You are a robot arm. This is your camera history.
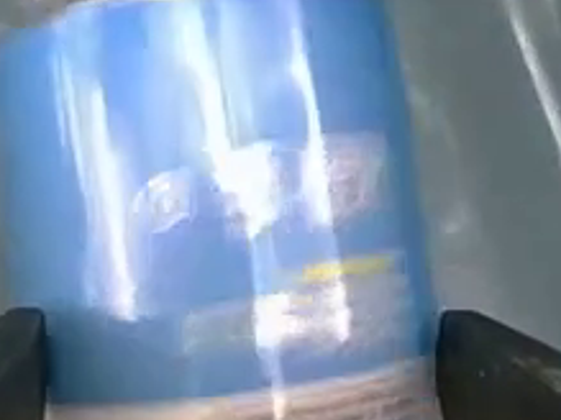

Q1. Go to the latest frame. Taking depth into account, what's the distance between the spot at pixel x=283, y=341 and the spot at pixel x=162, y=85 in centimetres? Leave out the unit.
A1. 3

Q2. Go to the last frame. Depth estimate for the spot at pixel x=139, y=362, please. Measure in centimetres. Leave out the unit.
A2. 10

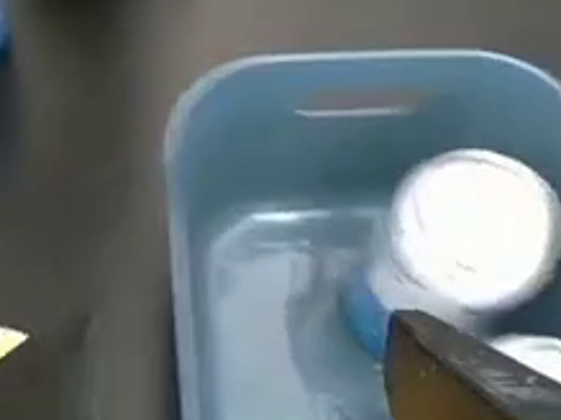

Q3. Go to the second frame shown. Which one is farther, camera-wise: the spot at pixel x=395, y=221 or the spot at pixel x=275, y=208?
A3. spot at pixel x=275, y=208

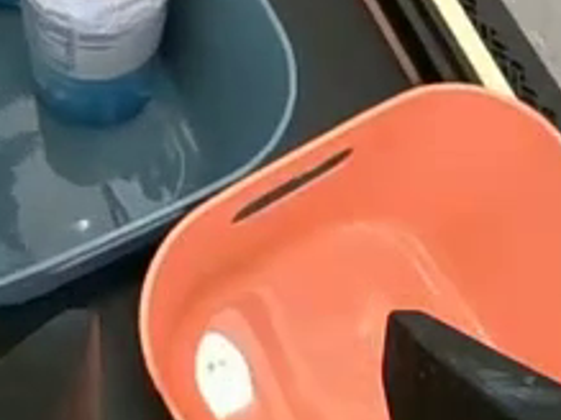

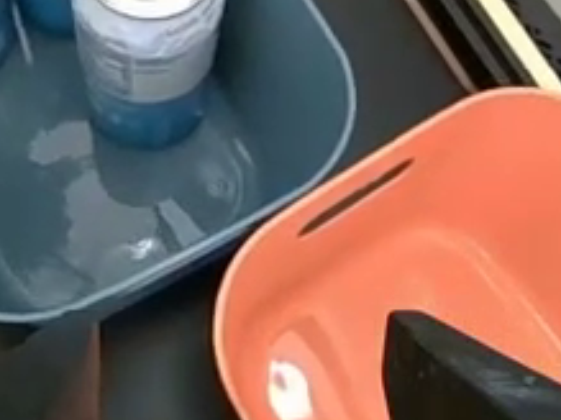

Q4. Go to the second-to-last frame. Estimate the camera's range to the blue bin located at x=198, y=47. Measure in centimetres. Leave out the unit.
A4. 40

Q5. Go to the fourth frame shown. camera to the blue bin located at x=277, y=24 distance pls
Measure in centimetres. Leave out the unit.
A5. 37

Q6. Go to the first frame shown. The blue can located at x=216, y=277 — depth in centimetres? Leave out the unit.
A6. 10

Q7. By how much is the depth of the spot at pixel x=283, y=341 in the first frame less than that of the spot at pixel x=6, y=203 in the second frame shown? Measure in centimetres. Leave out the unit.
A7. 35

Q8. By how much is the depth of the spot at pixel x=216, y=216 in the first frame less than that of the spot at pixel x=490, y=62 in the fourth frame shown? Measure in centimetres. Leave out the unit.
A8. 36

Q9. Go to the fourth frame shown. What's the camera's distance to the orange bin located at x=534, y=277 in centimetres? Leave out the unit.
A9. 43

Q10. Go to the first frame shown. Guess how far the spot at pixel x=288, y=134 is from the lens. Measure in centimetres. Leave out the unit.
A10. 10

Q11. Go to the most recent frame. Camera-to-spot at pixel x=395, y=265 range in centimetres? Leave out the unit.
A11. 44

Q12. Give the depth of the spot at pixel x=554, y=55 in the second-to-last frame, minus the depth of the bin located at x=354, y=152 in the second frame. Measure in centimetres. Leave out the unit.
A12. 108

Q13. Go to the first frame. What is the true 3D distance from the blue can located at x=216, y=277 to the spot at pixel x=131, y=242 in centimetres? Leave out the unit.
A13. 1

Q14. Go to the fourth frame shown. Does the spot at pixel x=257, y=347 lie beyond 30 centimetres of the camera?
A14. Yes

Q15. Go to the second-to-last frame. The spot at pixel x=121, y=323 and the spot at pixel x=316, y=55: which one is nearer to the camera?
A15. spot at pixel x=121, y=323

